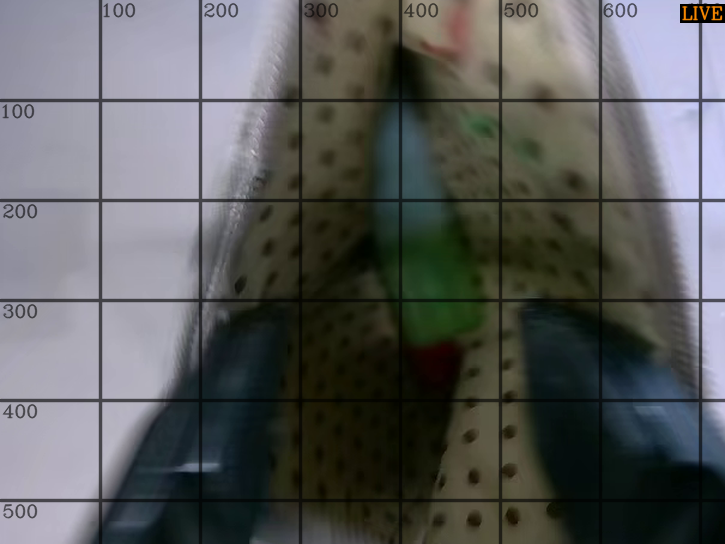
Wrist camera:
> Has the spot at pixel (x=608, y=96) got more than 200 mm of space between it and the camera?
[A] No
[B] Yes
[A]
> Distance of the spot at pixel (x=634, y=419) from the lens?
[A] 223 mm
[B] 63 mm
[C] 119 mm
[B]
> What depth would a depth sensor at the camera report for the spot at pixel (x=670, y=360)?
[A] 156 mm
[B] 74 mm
[B]
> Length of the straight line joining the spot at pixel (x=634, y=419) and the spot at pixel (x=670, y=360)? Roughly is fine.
17 mm
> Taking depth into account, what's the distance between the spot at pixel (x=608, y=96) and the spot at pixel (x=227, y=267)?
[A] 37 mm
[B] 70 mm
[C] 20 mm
[B]
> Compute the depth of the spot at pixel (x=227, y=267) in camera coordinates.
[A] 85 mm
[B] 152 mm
[A]
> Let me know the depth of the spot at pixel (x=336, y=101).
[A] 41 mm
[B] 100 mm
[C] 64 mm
[B]
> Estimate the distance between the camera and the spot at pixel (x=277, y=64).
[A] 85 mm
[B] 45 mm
[A]
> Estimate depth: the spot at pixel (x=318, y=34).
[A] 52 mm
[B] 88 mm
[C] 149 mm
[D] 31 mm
[B]
